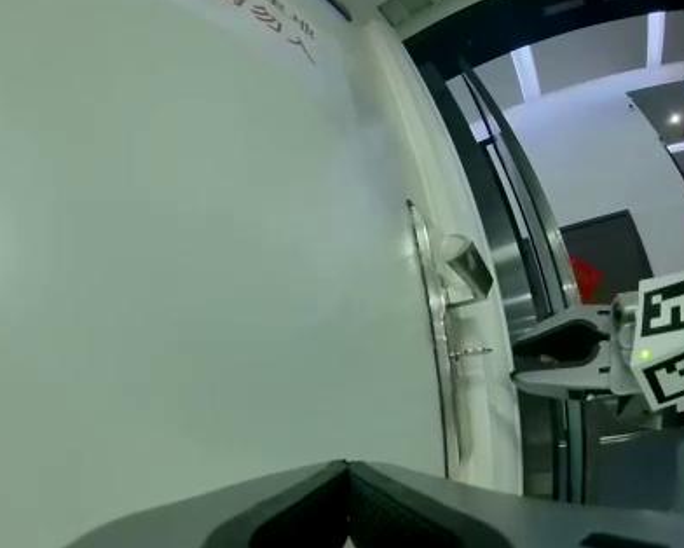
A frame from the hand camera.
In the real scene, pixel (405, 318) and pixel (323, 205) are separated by twelve centimetres, point to point.
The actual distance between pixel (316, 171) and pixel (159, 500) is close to twenty-one centimetres.
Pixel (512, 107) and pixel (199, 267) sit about four hundred eighty-eight centimetres from each other.
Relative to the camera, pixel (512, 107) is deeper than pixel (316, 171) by three hundred sixteen centimetres.
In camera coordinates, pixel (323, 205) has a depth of nineteen centimetres.
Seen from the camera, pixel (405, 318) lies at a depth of twenty-three centimetres.
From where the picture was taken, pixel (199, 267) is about ten centimetres away.
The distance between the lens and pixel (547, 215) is sixty centimetres.
